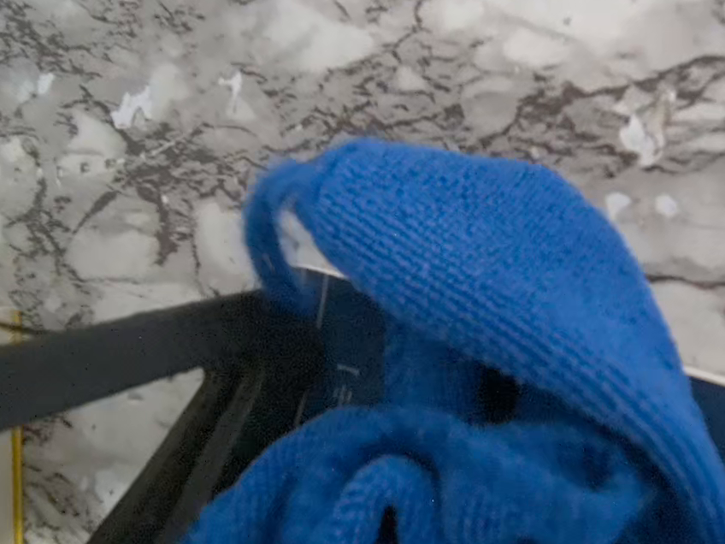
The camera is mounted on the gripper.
the spot at pixel (132, 75) depth (from camera): 15.1 cm
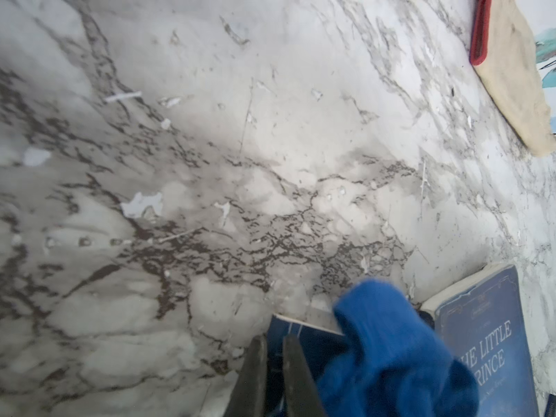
the spot at pixel (165, 365) depth (from camera): 7.9 cm
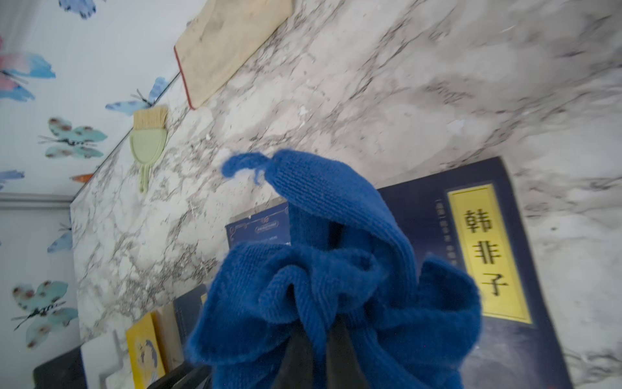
the spot at pixel (411, 121) depth (from camera): 21.4 cm
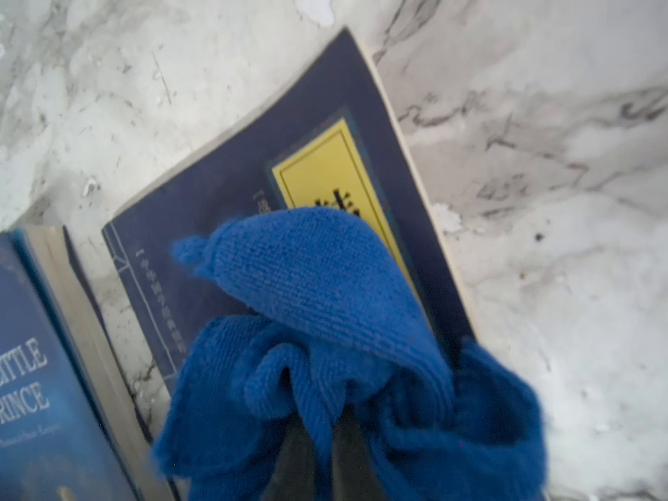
the spot at pixel (633, 173) depth (from camera): 8.5 cm
